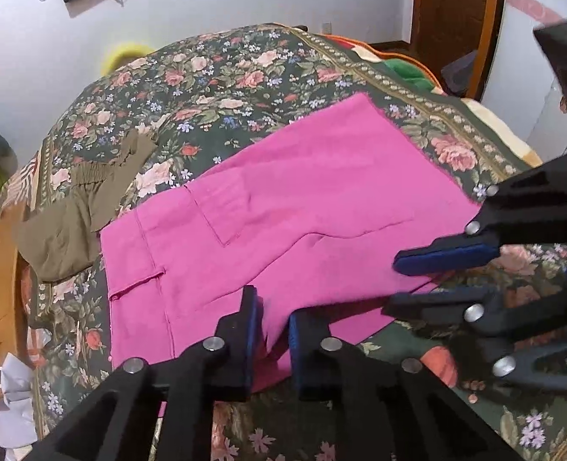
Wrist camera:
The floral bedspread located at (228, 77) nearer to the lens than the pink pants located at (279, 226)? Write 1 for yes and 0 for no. 0
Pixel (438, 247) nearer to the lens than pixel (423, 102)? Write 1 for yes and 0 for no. 1
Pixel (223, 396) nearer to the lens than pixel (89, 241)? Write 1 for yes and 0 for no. 1
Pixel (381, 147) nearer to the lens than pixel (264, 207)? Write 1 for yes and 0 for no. 0
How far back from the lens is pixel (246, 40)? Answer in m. 0.494 meters
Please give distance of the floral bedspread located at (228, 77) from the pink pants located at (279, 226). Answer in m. 0.436 meters
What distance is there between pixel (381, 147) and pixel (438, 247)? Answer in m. 0.173 meters
